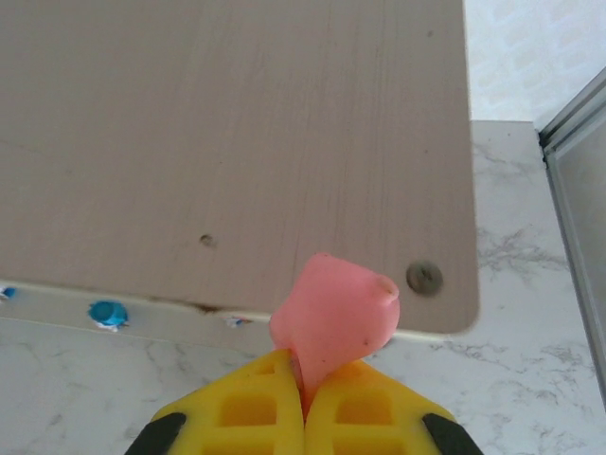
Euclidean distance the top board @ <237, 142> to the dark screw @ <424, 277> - 88 millimeters
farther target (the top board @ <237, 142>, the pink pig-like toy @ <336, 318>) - the top board
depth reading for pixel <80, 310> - 401 millimeters
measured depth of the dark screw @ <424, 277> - 129 millimeters
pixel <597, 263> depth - 505 millimeters
